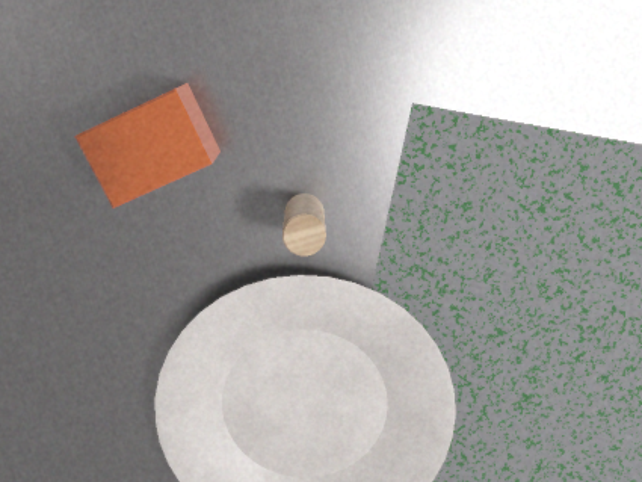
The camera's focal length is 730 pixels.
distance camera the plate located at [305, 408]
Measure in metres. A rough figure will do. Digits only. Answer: 0.46
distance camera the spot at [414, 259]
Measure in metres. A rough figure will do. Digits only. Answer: 0.44
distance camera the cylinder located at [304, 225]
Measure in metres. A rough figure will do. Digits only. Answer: 0.38
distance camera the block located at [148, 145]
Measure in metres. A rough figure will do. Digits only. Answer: 0.37
